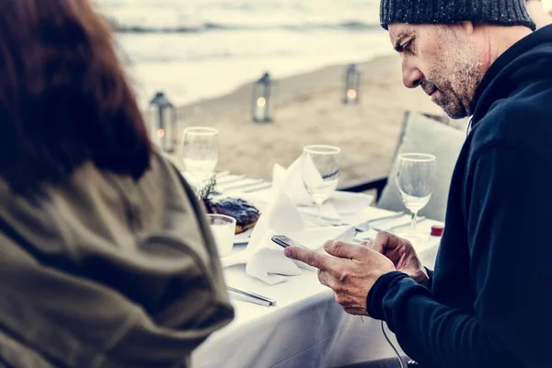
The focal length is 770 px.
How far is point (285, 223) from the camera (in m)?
1.846
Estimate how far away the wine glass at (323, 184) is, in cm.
217.4
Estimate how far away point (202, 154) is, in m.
2.232
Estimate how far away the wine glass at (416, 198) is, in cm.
209.0
